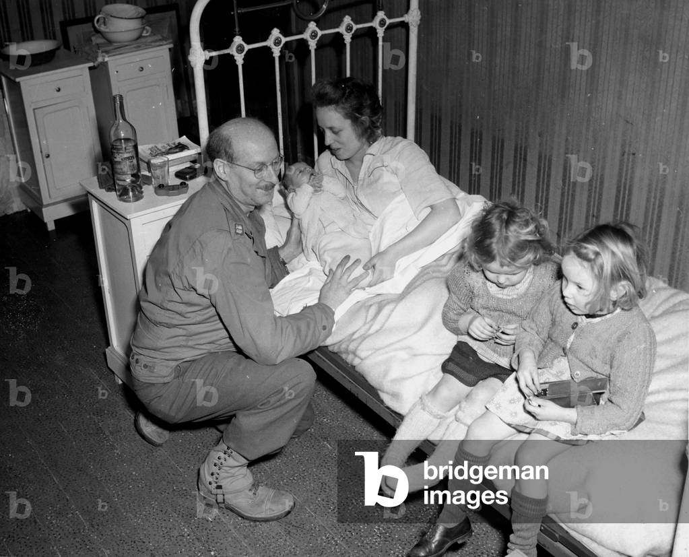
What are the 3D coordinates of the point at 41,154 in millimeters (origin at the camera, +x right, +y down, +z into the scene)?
(-1583, -647, 4191)

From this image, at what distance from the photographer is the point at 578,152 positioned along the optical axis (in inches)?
116

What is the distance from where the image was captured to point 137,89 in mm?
4516

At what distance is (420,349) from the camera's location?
2258 millimetres

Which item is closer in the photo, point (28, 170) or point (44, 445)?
point (44, 445)

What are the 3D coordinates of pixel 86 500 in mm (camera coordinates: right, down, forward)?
(-790, 679, 2459)

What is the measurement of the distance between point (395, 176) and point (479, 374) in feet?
2.81

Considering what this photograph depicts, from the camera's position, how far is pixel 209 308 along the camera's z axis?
7.43 ft

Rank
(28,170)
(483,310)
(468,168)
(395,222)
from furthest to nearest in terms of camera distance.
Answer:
(28,170) > (468,168) > (395,222) > (483,310)

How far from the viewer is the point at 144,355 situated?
231 cm

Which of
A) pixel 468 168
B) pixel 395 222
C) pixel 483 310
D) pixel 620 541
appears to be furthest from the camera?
pixel 468 168

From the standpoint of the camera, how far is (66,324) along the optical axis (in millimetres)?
3373

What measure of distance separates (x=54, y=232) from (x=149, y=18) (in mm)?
1599

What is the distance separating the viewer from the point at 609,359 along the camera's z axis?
1841mm

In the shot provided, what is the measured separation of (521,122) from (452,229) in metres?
0.75

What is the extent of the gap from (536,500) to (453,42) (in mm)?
2084

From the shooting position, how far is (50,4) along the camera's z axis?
181 inches

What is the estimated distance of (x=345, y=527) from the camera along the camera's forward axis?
2.33 meters

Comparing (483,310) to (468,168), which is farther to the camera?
(468,168)

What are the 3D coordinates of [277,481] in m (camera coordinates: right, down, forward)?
(-0.21, 0.64, 2.52)

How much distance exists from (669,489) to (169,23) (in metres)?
4.28

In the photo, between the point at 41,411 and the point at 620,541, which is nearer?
the point at 620,541

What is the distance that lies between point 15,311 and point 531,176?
2243mm
